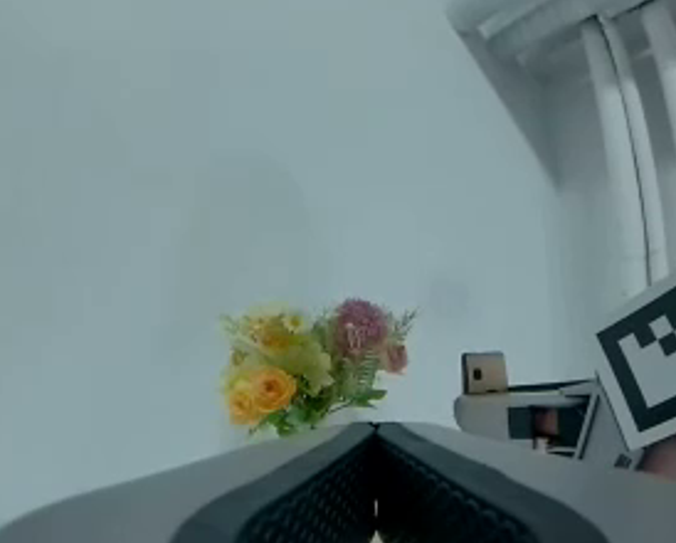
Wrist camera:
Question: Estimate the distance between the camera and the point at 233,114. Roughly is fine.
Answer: 24 in

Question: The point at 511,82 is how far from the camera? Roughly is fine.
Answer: 43 in

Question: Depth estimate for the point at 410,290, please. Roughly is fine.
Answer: 31 in

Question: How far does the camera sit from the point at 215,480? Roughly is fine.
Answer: 3 in

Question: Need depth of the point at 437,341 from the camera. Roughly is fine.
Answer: 32 in

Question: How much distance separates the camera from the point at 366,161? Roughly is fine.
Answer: 30 in

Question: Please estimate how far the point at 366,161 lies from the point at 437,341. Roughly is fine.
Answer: 17 in

